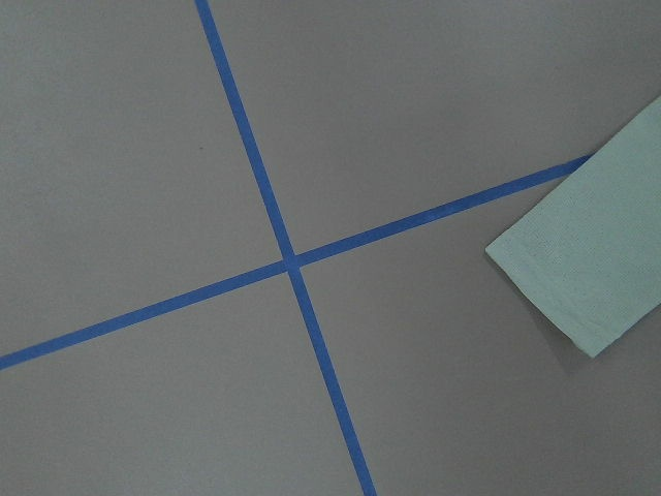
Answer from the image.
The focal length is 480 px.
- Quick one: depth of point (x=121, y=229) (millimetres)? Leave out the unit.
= 394
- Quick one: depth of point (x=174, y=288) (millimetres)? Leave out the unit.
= 393
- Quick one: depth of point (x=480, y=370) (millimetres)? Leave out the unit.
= 388
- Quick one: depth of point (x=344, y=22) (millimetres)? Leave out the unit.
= 392
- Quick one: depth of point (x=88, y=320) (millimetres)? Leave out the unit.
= 394
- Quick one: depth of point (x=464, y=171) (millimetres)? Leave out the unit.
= 390
